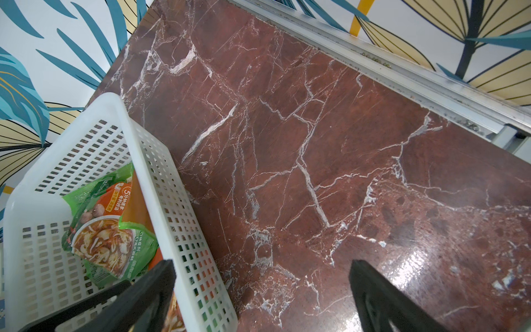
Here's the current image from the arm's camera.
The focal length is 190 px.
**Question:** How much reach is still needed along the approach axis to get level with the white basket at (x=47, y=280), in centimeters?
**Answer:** 10 centimeters

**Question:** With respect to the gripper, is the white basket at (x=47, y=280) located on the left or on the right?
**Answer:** left

